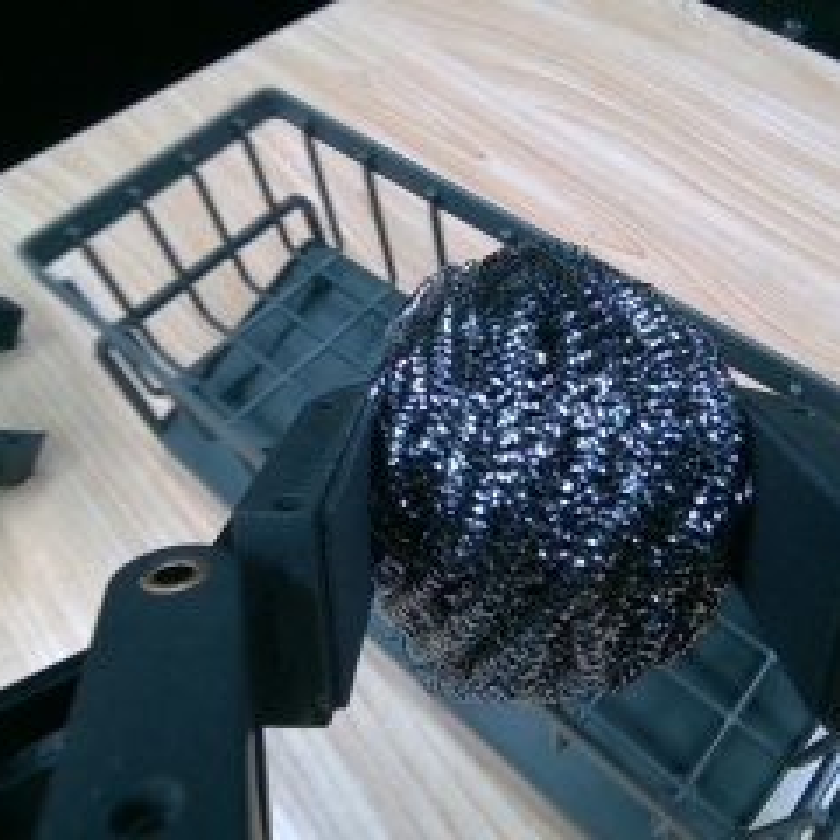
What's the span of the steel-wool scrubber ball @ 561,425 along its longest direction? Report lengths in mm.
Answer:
about 66 millimetres
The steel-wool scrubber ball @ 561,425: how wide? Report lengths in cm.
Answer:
about 4.5 centimetres
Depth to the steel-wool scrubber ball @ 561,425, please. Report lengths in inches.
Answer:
about 3.6 inches
